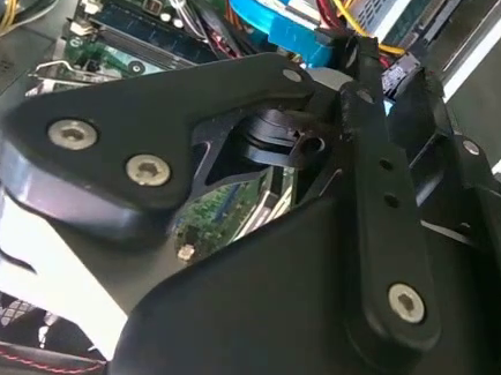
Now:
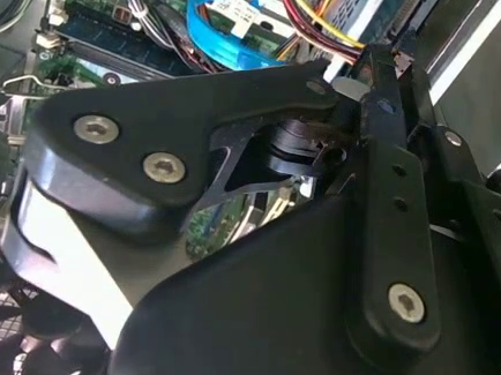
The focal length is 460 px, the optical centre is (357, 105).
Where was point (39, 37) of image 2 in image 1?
[73, 24]
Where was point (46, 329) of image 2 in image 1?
hidden
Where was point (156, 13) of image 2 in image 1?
[192, 4]
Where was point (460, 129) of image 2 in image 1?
[468, 122]
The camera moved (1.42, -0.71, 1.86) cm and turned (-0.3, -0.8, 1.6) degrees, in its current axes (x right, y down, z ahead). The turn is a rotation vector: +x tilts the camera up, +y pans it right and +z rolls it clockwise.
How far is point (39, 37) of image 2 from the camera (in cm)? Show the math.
In image 1: (73, 24)
Lens distortion: too large to triangulate
Depth ≈ 28.2 cm
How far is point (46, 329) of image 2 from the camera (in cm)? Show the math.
In image 1: hidden, so can't triangulate
Depth ≈ 31.3 cm
